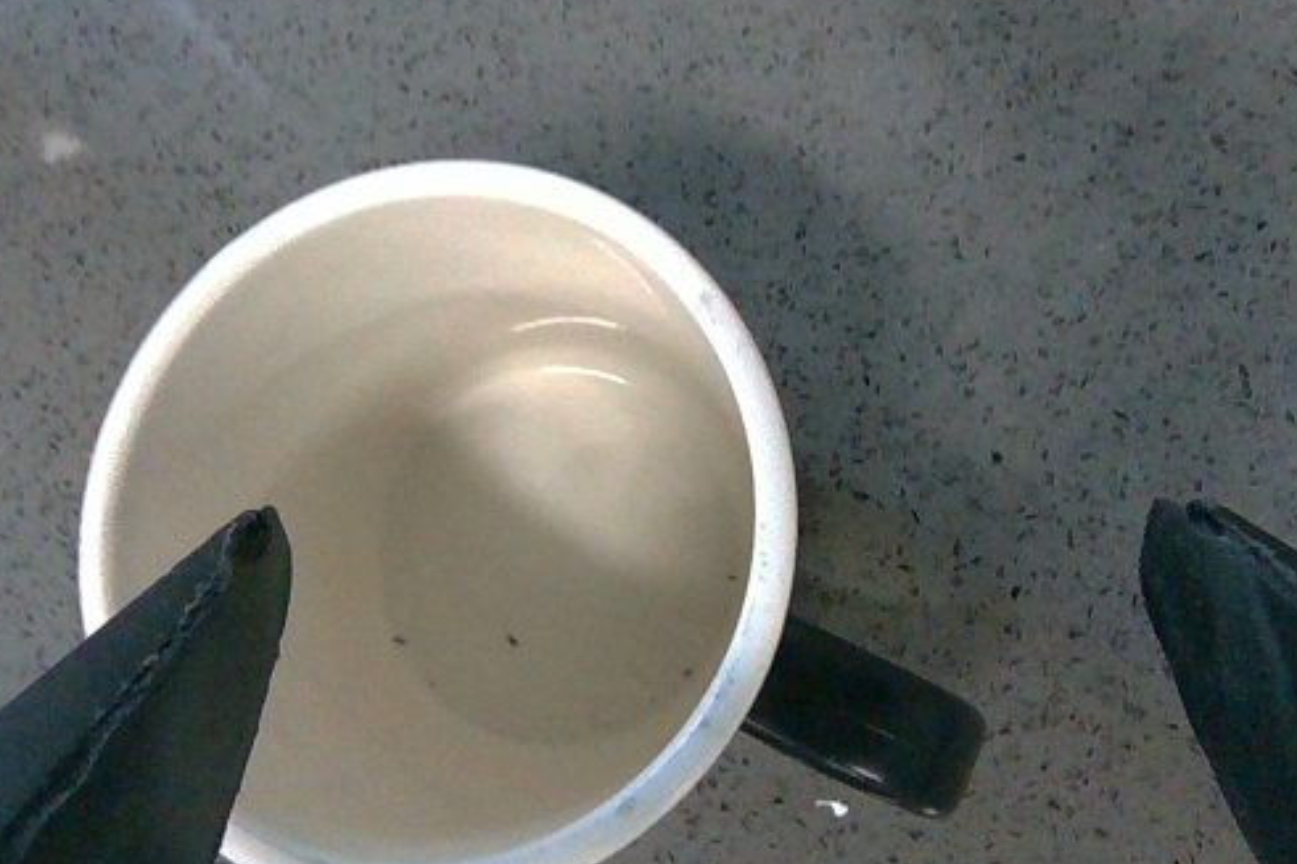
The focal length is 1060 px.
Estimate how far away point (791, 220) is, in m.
0.239
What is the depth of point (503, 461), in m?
0.224
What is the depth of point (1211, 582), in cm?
9.0
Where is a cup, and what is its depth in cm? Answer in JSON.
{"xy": [442, 532], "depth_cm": 22.4}
